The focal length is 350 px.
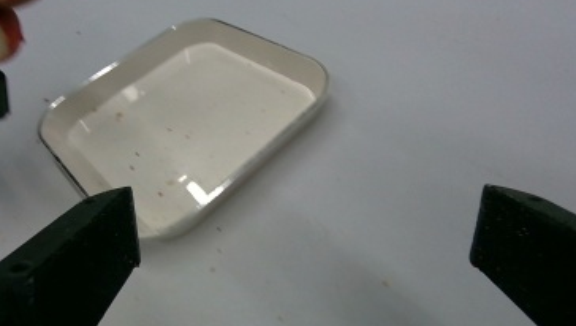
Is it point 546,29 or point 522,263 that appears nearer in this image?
point 522,263

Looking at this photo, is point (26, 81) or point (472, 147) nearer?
point (472, 147)

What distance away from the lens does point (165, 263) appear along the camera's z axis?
162mm

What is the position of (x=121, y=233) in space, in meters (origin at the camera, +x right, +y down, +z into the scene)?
(-0.040, 0.017, 0.080)

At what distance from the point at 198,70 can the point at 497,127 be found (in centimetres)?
19.5

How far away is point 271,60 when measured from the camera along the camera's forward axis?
0.24 m

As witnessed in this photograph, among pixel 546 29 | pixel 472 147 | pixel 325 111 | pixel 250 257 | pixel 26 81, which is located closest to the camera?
pixel 250 257

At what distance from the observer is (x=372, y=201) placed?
170 millimetres

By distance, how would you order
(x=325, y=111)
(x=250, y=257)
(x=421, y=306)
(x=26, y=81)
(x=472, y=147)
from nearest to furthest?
(x=421, y=306), (x=250, y=257), (x=472, y=147), (x=325, y=111), (x=26, y=81)

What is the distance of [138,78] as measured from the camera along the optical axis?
10.10 inches

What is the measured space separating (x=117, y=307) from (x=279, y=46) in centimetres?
17.7

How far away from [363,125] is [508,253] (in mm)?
129

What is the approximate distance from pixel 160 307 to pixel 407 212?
121 mm

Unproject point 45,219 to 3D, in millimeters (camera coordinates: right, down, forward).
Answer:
(-139, 32, 188)

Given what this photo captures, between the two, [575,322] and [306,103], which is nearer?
[575,322]

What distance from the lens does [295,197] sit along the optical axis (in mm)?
177

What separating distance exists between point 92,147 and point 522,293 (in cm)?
23.0

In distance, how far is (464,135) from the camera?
0.618 feet

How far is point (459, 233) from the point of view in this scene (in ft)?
0.51

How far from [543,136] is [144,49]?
25.9 cm

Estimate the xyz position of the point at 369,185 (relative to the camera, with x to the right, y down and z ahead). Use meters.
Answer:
(0.041, 0.012, 0.176)

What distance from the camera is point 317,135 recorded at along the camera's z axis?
0.20m

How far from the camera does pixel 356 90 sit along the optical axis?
0.725ft
